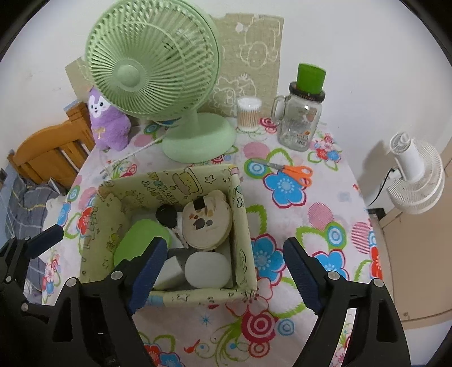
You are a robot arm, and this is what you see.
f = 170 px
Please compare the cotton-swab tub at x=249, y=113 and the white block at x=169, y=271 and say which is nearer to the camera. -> In this photo, of the cotton-swab tub at x=249, y=113 and the white block at x=169, y=271, the one closer to the camera is the white block.
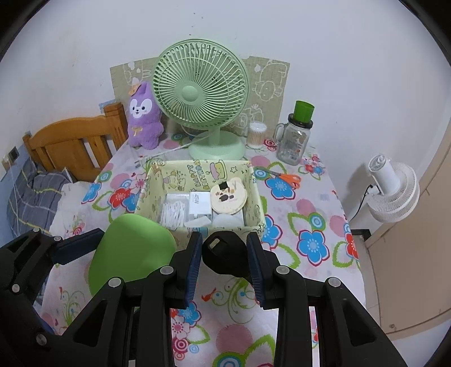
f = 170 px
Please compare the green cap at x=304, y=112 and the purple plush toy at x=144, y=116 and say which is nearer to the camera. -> In this photo, of the green cap at x=304, y=112 and the purple plush toy at x=144, y=116, the one closer to the camera is the green cap.
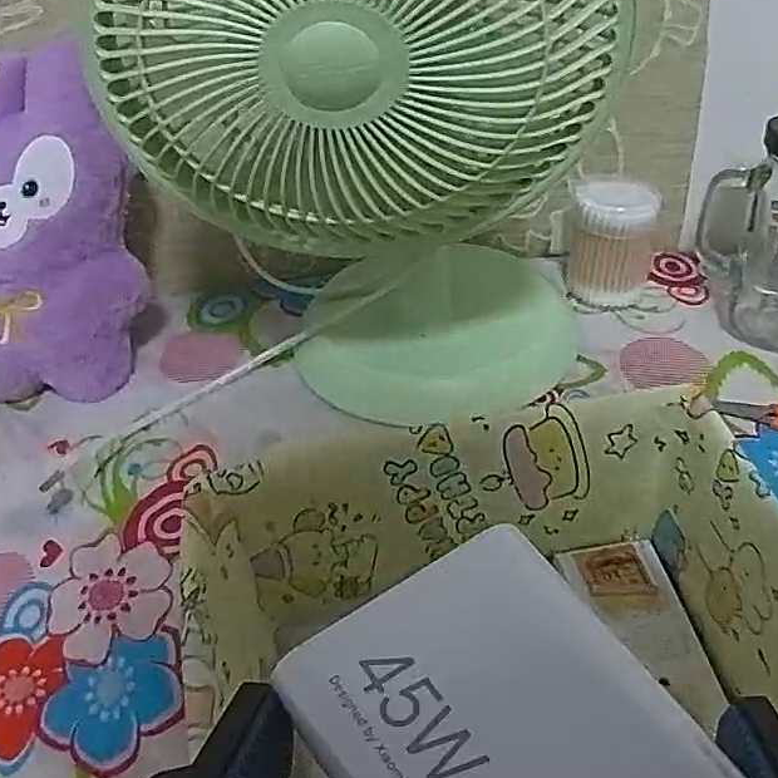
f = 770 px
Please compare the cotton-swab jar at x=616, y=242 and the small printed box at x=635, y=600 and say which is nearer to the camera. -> In this photo, of the cotton-swab jar at x=616, y=242 and the small printed box at x=635, y=600, the one closer to the camera is the small printed box.
